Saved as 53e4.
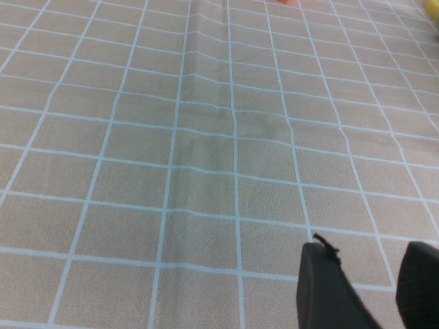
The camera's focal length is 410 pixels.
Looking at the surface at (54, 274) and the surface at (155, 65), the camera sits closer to the surface at (54, 274).
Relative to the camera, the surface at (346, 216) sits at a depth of 28.8 centimetres.
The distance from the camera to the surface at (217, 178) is 28.7 centimetres.
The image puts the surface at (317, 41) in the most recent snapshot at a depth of 49.6 centimetres.
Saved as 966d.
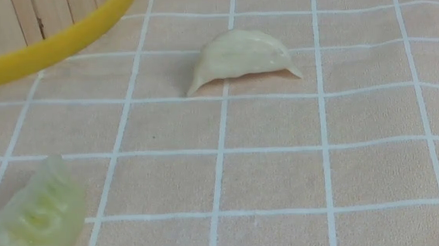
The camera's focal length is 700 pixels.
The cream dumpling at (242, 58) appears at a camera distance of 35.3 centimetres.
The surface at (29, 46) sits 38.0 centimetres from the camera.
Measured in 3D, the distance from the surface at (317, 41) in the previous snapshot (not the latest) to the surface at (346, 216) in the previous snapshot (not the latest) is 27.8 centimetres.
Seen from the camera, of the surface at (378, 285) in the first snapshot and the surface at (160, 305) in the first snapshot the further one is the surface at (378, 285) in the first snapshot.
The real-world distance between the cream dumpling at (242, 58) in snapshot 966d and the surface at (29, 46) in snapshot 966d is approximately 11.1 centimetres.
